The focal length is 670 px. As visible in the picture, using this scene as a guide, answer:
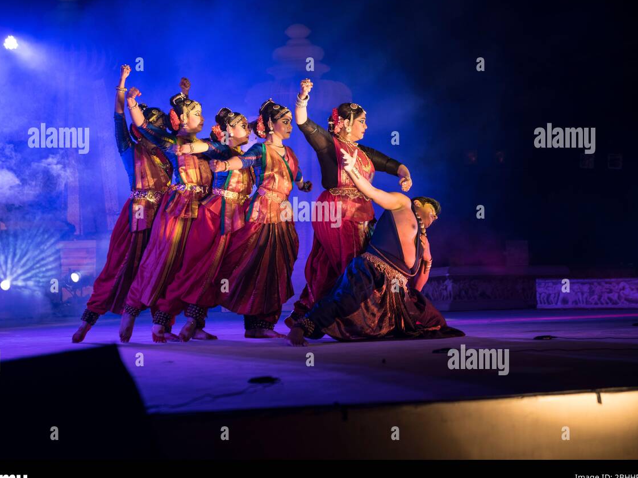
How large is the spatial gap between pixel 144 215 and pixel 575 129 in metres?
7.78

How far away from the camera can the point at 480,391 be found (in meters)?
2.19

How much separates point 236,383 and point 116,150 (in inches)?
353

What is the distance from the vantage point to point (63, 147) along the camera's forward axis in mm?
10731

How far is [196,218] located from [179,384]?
104 inches

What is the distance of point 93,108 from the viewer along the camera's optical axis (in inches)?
416

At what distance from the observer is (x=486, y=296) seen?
9.98 m

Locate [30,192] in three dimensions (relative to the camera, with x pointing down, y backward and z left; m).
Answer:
(-0.75, -10.82, 4.66)

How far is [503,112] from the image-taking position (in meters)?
10.7

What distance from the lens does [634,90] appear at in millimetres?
10513

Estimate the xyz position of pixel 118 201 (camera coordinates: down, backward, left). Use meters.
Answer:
(-0.61, -10.79, 3.23)

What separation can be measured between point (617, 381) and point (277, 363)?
1.49 m

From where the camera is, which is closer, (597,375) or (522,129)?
(597,375)

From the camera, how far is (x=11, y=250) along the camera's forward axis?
10923 millimetres

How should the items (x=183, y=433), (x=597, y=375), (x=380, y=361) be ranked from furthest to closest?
(x=380, y=361) → (x=597, y=375) → (x=183, y=433)

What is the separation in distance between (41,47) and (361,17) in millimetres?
4803

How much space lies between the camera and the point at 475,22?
10.2m

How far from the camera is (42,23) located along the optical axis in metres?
9.66

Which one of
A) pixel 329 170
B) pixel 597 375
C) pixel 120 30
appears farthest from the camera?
pixel 120 30

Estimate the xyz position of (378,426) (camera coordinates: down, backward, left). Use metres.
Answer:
(0.56, -2.00, -0.18)

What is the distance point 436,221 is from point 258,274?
644cm
